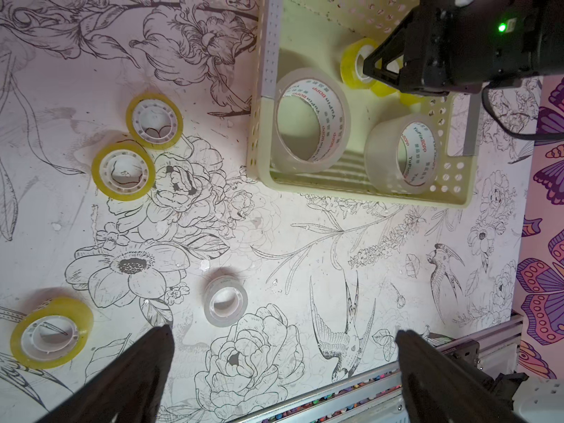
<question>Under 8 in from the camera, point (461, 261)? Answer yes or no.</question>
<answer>No</answer>
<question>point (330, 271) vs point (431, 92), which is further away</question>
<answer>Point (330, 271).</answer>
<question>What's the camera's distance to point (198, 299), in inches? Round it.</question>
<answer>The camera is 10 in from point (198, 299).</answer>
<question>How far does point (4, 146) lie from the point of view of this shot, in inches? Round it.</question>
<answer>Looks like 7 in.</answer>
